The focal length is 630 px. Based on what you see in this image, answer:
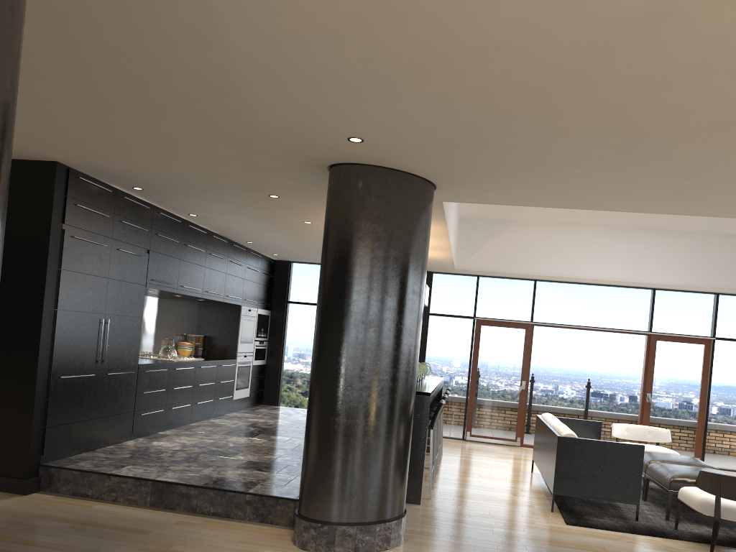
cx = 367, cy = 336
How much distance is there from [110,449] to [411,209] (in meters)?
3.80

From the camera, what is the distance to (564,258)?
9708 millimetres

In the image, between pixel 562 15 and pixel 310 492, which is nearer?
pixel 562 15

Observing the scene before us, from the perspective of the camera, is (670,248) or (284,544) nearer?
(284,544)

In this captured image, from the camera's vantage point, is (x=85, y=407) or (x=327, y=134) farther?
(x=85, y=407)

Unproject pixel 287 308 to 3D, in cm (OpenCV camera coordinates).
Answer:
(-140, -49, 1097)

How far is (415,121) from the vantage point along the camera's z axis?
11.4 ft

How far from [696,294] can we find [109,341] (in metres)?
8.61

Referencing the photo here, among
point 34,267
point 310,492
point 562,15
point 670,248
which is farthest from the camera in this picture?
point 670,248

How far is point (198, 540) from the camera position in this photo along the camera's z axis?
176 inches

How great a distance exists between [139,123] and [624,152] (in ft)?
9.70

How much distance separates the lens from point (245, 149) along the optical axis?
433cm

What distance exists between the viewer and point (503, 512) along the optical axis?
237 inches

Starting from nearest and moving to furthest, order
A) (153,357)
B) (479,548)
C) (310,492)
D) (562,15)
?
(562,15), (310,492), (479,548), (153,357)

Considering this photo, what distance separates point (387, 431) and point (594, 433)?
447 centimetres

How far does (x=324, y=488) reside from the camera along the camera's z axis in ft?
14.6

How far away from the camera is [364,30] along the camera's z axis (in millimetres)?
2508

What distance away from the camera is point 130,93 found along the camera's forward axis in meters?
3.45

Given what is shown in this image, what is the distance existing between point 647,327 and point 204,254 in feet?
22.6

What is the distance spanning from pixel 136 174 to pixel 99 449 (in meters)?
2.64

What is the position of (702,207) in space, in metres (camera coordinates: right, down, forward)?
(2.51, -0.97, 4.76)

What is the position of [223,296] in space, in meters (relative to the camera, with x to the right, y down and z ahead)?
(-2.01, -0.56, 8.80)

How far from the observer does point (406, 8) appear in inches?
91.0
